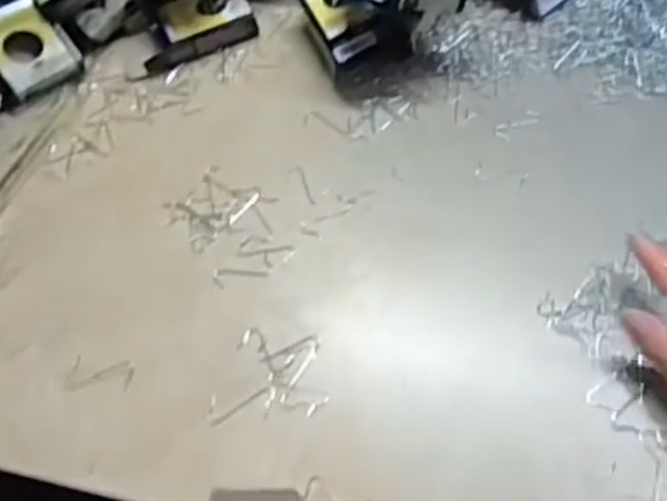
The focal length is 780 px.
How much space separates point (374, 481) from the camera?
0.415 m

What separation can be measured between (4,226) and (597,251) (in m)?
0.375

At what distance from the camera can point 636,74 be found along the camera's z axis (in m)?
0.525

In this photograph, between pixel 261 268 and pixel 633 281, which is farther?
pixel 261 268

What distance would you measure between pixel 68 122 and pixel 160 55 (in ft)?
0.257

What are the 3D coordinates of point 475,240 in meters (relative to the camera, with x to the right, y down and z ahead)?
(0.088, -0.006, 0.476)

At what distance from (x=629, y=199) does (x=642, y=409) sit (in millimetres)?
140

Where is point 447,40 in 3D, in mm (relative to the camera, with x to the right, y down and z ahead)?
(86, -158, 571)

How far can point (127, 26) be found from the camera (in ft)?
2.042

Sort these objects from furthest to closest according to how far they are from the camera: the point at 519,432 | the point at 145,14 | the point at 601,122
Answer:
the point at 145,14 → the point at 601,122 → the point at 519,432

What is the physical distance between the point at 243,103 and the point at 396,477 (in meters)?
0.288

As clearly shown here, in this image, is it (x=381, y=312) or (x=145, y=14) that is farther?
(x=145, y=14)

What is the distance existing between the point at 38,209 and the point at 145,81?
0.392 feet

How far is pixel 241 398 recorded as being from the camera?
0.452 meters

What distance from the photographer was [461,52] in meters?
0.565

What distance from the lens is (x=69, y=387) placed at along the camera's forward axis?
0.470m

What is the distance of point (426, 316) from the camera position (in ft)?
1.492

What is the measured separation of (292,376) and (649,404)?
0.194 metres

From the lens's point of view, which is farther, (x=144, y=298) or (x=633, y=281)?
(x=144, y=298)

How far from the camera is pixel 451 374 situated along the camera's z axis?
0.435m

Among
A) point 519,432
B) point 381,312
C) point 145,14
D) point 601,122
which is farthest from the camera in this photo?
point 145,14

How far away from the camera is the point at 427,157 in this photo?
520mm

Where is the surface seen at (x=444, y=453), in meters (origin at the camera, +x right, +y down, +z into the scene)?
(0.059, 0.104, 0.416)
